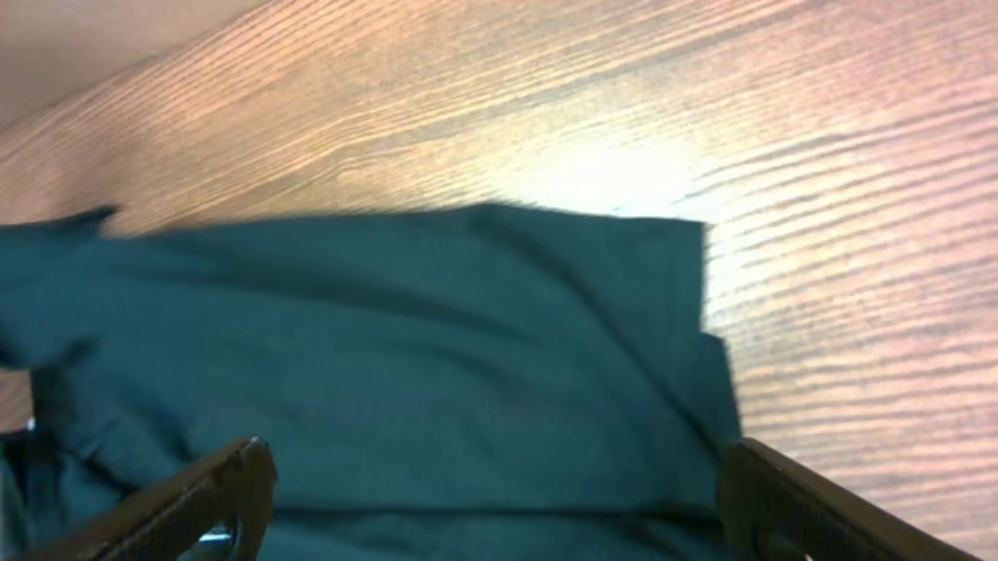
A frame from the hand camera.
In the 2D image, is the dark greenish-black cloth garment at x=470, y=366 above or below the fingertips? Above
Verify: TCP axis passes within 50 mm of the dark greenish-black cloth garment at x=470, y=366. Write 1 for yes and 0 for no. 0
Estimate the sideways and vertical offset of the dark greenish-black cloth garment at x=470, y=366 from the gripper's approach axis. 18 mm to the left and 124 mm down
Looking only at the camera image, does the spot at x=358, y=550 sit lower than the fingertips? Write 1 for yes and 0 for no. 1
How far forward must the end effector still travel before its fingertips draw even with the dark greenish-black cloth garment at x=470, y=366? About 213 mm
